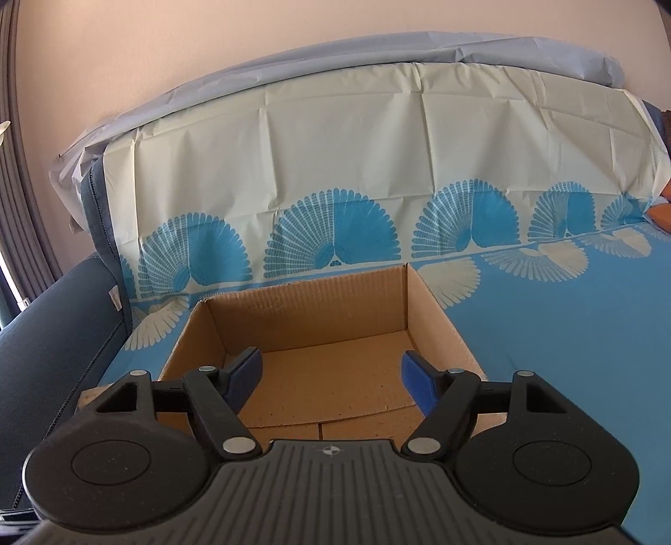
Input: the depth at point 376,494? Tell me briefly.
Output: Looks like 4.4 cm.
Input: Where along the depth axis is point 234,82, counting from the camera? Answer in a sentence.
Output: It's roughly 52.7 cm from the lens.
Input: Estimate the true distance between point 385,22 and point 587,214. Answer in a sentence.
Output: That's roughly 72.3 cm.
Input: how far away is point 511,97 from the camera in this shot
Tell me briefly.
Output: Looks like 53.9 cm.
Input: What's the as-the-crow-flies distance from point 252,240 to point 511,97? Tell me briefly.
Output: 66.6 cm
